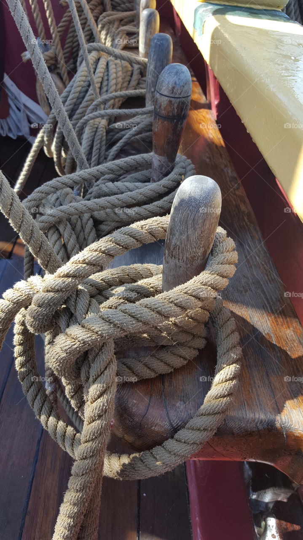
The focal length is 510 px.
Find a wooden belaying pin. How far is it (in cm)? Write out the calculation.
Position in the image: (169, 117)
Endpoints: (158, 180), (178, 63)
Apparent size = √((178 - 158)² + (180 - 63)²) = 119 px
Real size ≈ 16.0 cm
Depth = focal length · real size / apparent size = 510 · 16.0 / 119 = 68.6 cm
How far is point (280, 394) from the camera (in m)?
0.568
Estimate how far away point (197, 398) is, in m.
0.548
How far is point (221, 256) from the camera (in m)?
0.541
